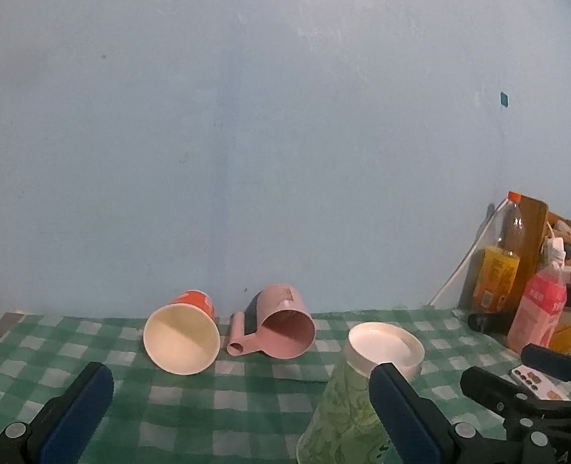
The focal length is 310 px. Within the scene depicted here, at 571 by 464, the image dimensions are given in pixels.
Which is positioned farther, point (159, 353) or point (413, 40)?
point (413, 40)

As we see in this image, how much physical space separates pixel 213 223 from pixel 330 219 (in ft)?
0.576

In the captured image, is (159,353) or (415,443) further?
(159,353)

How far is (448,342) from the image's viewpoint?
45.5cm

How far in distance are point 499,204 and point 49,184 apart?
0.843 metres

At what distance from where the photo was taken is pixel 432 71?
45.5 cm

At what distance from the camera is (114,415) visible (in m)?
0.228

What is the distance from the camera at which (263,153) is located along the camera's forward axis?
42.0 centimetres

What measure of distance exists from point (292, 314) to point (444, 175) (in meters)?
0.373

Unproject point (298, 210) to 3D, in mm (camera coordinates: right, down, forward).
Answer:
(19, -32, 453)

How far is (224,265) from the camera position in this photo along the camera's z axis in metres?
0.443

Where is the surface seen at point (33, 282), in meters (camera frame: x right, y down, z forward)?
(-0.391, 0.066, 0.362)

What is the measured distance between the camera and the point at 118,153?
36.5 centimetres

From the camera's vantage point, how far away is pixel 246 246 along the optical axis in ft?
1.461

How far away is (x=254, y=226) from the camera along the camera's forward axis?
0.441m

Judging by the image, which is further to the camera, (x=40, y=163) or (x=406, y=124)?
(x=406, y=124)

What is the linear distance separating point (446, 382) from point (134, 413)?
1.297ft

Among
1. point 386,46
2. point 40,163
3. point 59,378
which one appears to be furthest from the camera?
point 386,46

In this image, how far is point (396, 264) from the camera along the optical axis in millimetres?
526

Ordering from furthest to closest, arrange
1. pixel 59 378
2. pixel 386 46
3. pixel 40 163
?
1. pixel 386 46
2. pixel 40 163
3. pixel 59 378

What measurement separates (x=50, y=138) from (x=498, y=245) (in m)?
0.861

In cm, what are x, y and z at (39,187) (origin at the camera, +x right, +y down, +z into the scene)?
(-34.6, -7.9, 33.9)

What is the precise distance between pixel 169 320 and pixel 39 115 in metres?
0.352
